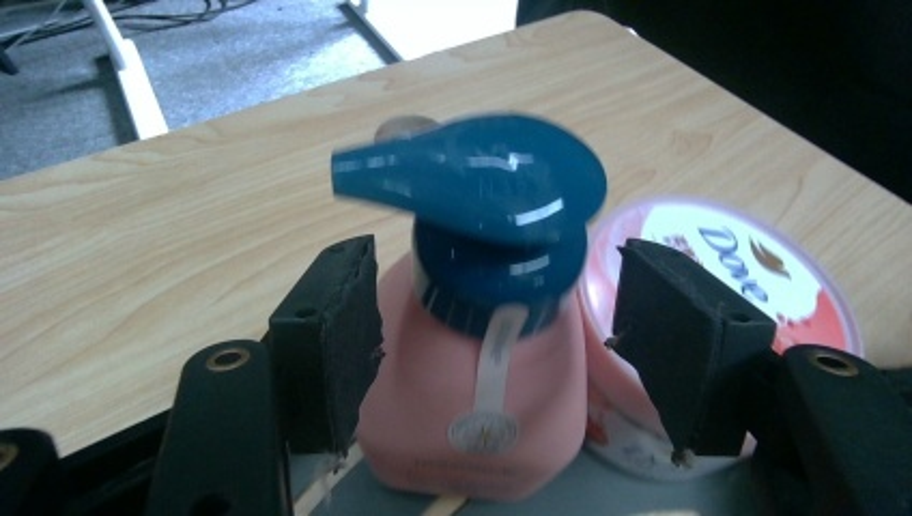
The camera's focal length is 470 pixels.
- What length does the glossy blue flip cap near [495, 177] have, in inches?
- 1.8 inches
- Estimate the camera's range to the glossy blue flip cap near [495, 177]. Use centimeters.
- 8.1 centimeters
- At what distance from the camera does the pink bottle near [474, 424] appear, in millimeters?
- 114 millimeters
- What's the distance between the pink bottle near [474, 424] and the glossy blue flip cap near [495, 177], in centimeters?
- 6.4 centimeters
